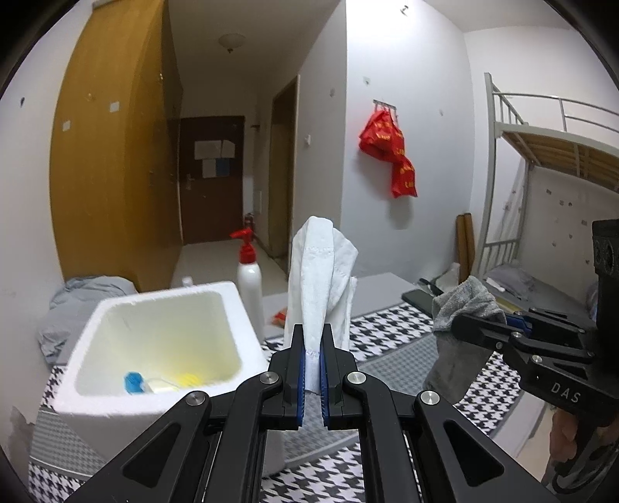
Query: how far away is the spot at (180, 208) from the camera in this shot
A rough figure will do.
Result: ~3.2 m
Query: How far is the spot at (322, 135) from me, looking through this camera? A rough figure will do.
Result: ~1.5 m
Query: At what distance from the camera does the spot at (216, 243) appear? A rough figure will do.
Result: ~3.5 m
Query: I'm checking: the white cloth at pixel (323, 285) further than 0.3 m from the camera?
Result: no
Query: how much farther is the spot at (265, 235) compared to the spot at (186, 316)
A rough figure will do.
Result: ~2.8 m
